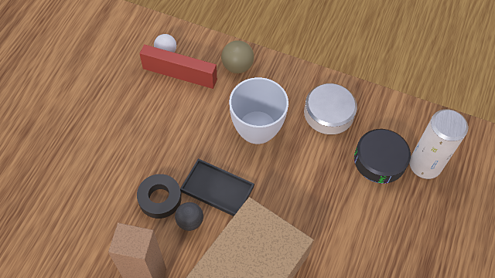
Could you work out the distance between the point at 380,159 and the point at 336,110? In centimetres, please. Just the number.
11.0

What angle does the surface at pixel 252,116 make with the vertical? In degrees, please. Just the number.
89

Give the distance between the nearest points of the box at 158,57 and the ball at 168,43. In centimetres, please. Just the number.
0.7

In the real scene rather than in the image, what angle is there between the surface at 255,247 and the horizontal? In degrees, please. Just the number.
0

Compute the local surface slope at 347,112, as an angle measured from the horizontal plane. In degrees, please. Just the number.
1

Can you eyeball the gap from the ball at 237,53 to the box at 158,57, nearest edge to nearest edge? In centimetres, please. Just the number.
1.7

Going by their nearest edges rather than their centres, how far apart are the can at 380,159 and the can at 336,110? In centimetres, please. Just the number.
3.2

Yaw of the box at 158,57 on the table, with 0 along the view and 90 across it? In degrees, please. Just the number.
73

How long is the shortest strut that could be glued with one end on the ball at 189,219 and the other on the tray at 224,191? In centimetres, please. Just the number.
1.7

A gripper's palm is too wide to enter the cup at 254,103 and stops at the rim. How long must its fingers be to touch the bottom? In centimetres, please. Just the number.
7.6

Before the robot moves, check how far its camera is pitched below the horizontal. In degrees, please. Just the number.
61

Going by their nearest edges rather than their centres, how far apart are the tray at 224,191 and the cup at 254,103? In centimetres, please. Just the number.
6.1

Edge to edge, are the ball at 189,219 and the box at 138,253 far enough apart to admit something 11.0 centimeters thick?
no

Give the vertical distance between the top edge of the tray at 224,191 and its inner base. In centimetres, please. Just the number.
0.8

